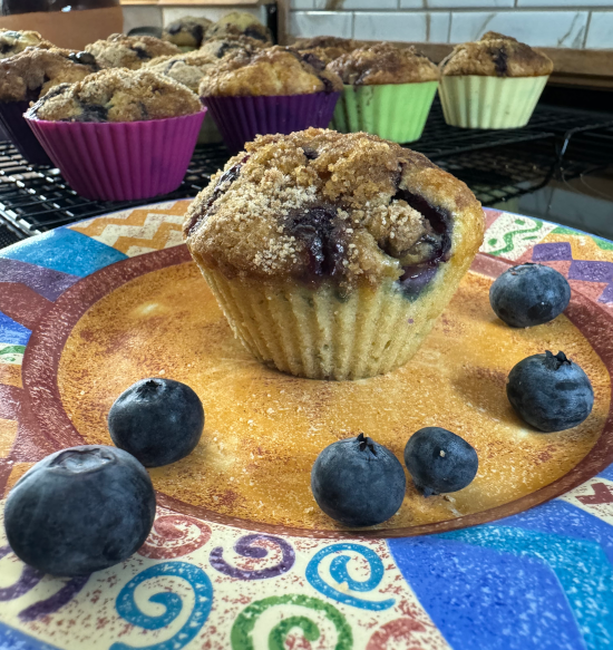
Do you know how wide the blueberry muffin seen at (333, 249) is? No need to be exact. About 0.07 metres.
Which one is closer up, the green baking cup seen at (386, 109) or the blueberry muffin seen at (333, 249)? The blueberry muffin, it seems.
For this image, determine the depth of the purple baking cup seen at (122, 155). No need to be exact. Roughly 0.35 metres from the viewpoint.
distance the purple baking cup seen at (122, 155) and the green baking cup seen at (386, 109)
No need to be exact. Looks like 0.15 metres.
